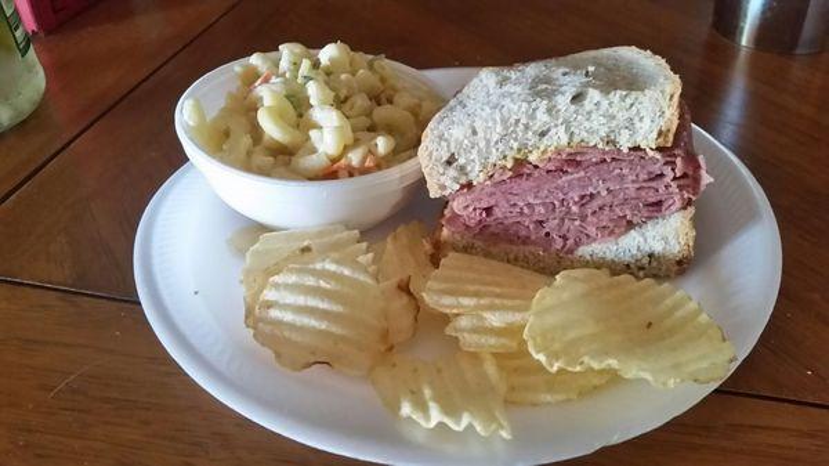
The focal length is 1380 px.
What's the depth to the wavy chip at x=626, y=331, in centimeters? 45.4 cm
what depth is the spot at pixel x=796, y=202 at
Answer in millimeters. 552 mm
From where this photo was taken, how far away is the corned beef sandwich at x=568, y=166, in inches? 19.5 in
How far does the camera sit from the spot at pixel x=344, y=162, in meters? 0.513 m
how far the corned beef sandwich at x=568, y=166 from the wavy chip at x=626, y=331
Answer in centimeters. 7.1 cm
